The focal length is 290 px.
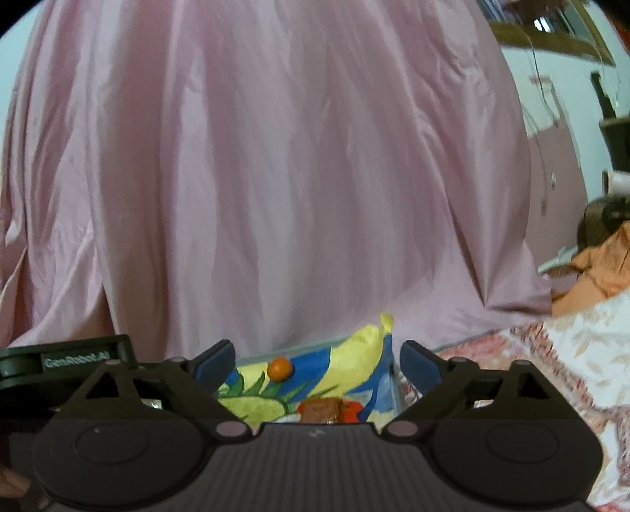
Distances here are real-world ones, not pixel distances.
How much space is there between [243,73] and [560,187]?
2.334 feet

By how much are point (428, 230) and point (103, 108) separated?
1.862 ft

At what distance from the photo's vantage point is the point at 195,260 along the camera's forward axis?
427mm

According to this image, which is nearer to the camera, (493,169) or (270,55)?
(270,55)

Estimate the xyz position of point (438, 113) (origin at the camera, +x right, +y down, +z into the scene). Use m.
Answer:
(0.213, -0.282, 0.425)

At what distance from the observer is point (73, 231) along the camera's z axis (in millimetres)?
373

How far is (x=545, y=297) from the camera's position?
0.328 meters

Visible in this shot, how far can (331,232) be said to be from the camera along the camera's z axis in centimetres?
42.1

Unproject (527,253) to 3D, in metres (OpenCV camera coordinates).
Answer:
(0.422, -0.041, 0.474)

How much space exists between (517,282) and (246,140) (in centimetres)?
51.4

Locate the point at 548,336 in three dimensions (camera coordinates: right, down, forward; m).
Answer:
(0.282, 0.077, 0.268)

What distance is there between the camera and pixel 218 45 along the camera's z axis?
0.350 metres

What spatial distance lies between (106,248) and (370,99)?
451 mm

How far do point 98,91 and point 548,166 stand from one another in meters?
0.892

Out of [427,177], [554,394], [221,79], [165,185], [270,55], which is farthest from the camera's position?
[427,177]

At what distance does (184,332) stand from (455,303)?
18.32 inches

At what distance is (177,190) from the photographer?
419 millimetres

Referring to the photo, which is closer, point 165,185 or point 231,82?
point 231,82

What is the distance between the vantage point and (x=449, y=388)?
0.072 m

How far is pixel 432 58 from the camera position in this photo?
15.20 inches

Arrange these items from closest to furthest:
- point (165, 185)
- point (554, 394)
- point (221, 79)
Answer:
point (554, 394)
point (221, 79)
point (165, 185)

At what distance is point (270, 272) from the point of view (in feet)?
1.358

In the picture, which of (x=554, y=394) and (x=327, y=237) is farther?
(x=327, y=237)
